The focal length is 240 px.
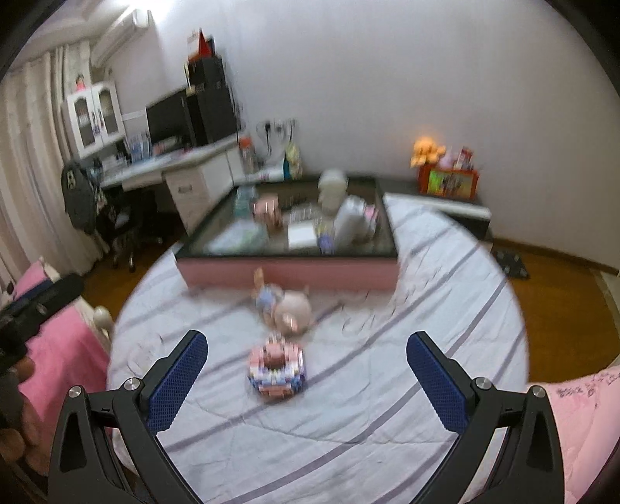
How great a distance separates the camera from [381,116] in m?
1.112

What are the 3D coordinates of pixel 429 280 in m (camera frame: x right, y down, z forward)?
(0.155, 0.018, 0.270)

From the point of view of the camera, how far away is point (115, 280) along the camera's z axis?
1.522 metres

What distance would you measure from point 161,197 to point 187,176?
3.976 feet

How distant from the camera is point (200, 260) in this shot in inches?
10.92

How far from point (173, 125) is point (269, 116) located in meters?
0.713

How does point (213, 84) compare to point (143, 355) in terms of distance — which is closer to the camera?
point (143, 355)

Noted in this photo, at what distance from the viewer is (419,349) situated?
0.094 m

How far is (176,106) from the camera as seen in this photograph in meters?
1.198

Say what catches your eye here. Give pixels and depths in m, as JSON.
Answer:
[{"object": "block toy", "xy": [276, 368], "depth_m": 0.198}]

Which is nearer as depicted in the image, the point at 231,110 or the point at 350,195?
the point at 350,195

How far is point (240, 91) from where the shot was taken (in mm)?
1203

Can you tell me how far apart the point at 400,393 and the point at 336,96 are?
142.3 cm

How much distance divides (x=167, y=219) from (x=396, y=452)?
8.455ft

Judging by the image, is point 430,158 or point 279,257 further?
point 430,158

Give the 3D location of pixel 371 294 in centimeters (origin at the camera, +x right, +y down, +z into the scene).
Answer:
(7.6, 3.3, 26.9)

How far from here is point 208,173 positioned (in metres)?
1.137

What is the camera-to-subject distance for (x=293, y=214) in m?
0.424
